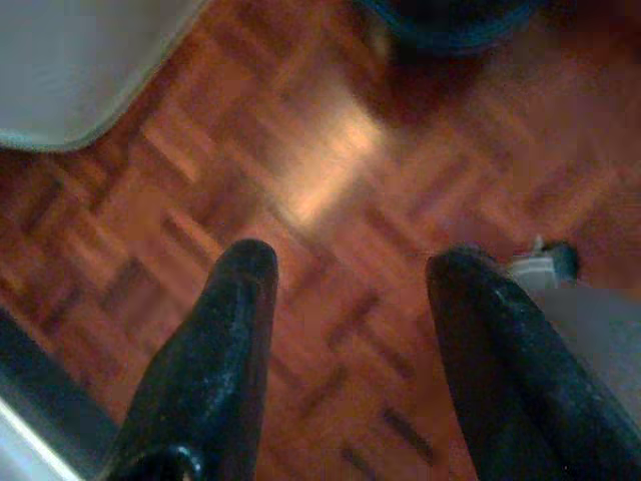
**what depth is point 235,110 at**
65.2 cm.

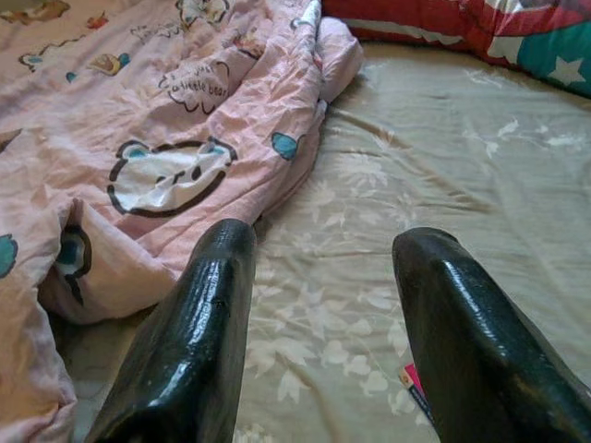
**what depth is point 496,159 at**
60.2 cm.

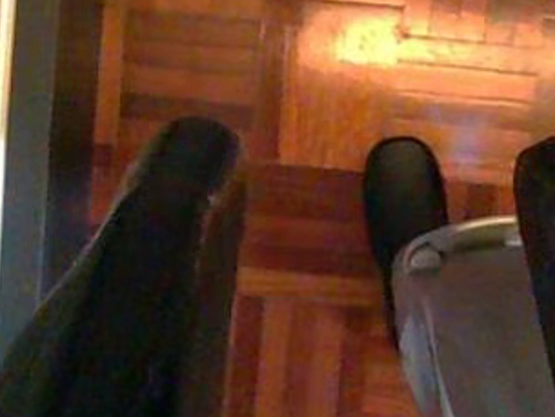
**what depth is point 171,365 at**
6.3 cm.

